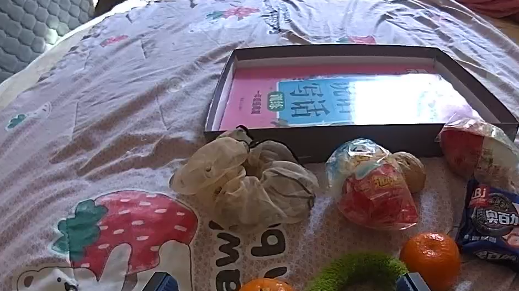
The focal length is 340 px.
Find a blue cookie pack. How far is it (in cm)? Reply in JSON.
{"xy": [498, 229], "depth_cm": 20.0}
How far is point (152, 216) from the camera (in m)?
0.236
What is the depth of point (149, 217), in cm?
23.6
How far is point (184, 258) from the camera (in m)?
0.214
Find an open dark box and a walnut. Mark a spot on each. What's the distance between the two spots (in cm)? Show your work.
Open dark box: at (361, 93), depth ≈ 38.0 cm
Walnut: at (412, 170), depth ≈ 24.1 cm
Offset across the image ≈ 9.6 cm
Depth offset = 38.0 - 24.1 = 13.9 cm
Distance = √(offset across the image² + depth offset²) = √(9.6² + 13.9²) = 16.9 cm
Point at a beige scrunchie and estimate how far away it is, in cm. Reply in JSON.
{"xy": [249, 175], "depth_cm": 23.7}
